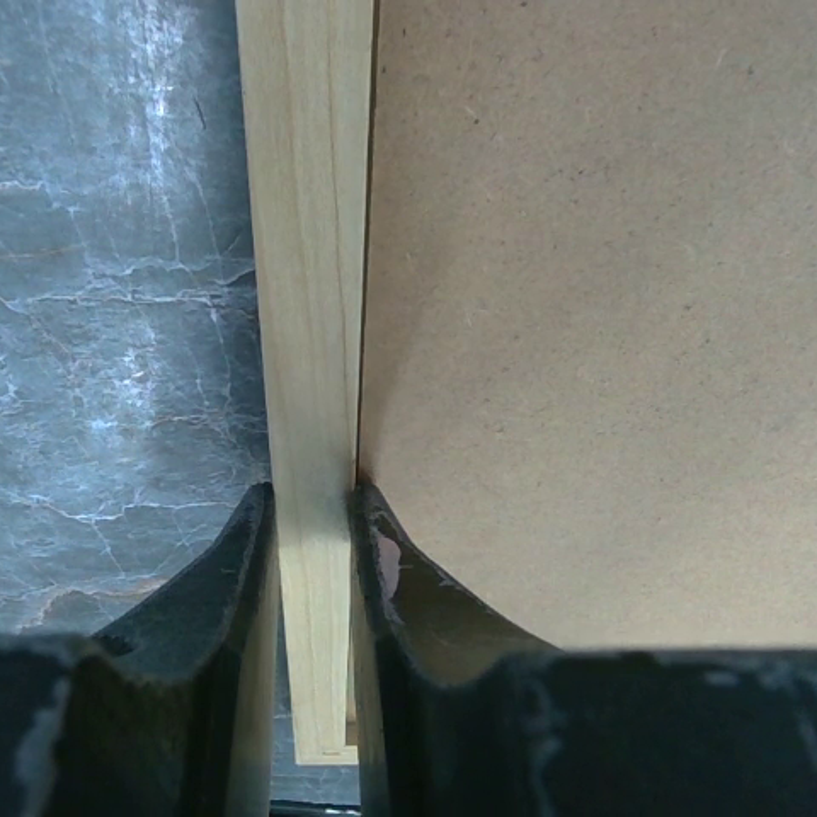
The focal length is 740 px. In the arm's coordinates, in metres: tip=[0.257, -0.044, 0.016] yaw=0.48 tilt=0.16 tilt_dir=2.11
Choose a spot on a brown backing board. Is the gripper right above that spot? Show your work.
Brown backing board: at (697, 443)
Where the gripper would land: (315, 501)
Gap right in the picture: about 0.077 m
Gap up in the picture: about 0.011 m
Picture right, in the arm's axes = (cos(yaw), sin(yaw)) = (cos(0.48), sin(0.48)) = (0.887, 0.462)
Picture up, in the arm's axes = (-sin(yaw), cos(yaw)) = (-0.462, 0.887)
Move = gap right * picture right + gap up * picture up = 0.077 * (0.887, 0.462) + 0.011 * (-0.462, 0.887) = (0.063, 0.045) m
Target = tip + move = (0.257, -0.044) + (0.063, 0.045) = (0.320, 0.001) m
Length of the move = sqrt(0.063^2 + 0.045^2) = 0.077 m
Lined up (within 0.02 m)? 0.077 >= 0.02, so no
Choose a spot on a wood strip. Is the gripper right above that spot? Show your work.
Wood strip: at (305, 38)
Where the gripper would land: (315, 501)
Gap right in the picture: about 0.000 m
Gap up in the picture: about 0.087 m
Picture right, in the arm's axes = (cos(yaw), sin(yaw)) = (cos(0.48), sin(0.48)) = (0.887, 0.462)
Picture up, in the arm's axes = (-sin(yaw), cos(yaw)) = (-0.462, 0.887)
Move = gap right * picture right + gap up * picture up = 0.000 * (0.887, 0.462) + 0.087 * (-0.462, 0.887) = (-0.040, 0.077) m
Target = tip + move = (0.257, -0.044) + (-0.040, 0.077) = (0.217, 0.033) m
Length of the move = sqrt((-0.040)^2 + 0.077^2) = 0.087 m
Lined up (within 0.02 m)? 0.087 >= 0.02, so no
